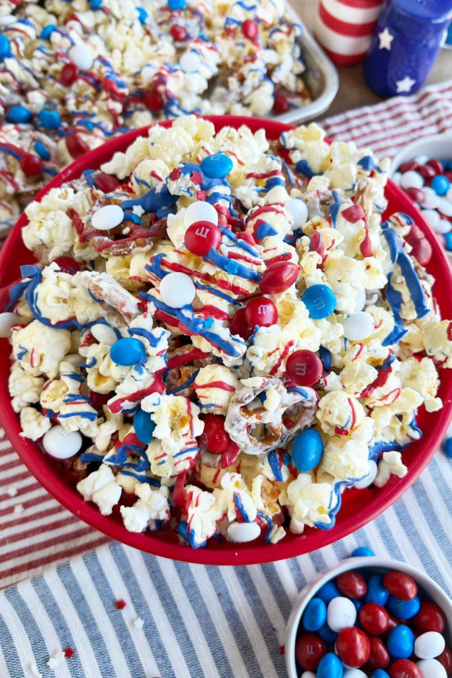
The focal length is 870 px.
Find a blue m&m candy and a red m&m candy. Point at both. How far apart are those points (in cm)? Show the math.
Blue m&m candy: pixel (308, 449), depth ≈ 27.4 cm
Red m&m candy: pixel (278, 277), depth ≈ 26.3 cm
Offset in the image plane ≈ 5.4 cm
Depth offset = 27.4 − 26.3 = 1.1 cm
Straight-line distance = √(offset in the image plane² + depth offset²) = √(5.4² + 1.1²) = 5.5 cm
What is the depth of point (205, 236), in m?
0.263
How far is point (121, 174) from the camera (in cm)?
31.0
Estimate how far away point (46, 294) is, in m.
0.280
